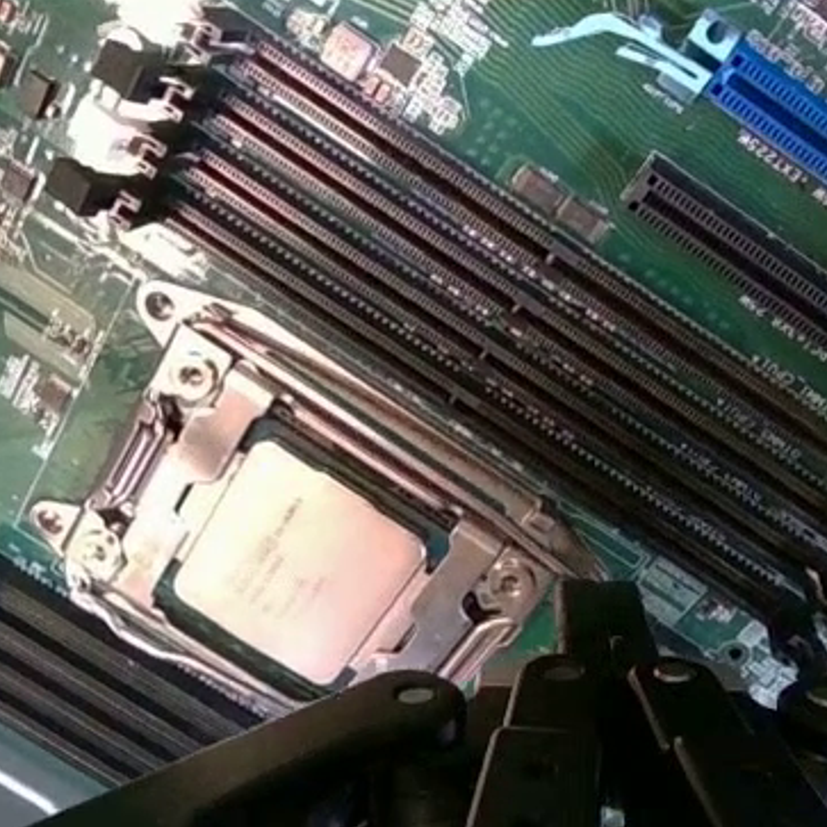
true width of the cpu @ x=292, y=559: 4 centimeters
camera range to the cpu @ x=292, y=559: 17 centimeters
